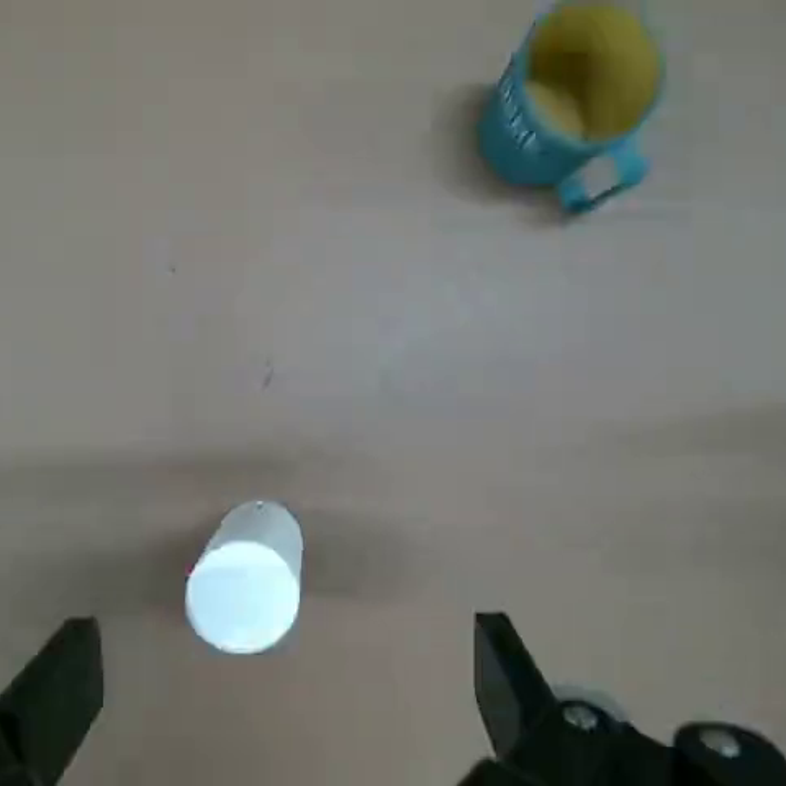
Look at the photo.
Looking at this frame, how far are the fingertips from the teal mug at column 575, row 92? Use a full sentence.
Distance from the claw tips to the teal mug at column 575, row 92 is estimated at 40.2 centimetres.
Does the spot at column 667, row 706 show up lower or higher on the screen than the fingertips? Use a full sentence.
In the camera image, the spot at column 667, row 706 appears lower than the fingertips.
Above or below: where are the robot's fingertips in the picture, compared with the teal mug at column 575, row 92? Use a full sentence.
In the picture, the robot's fingertips are below the teal mug at column 575, row 92.
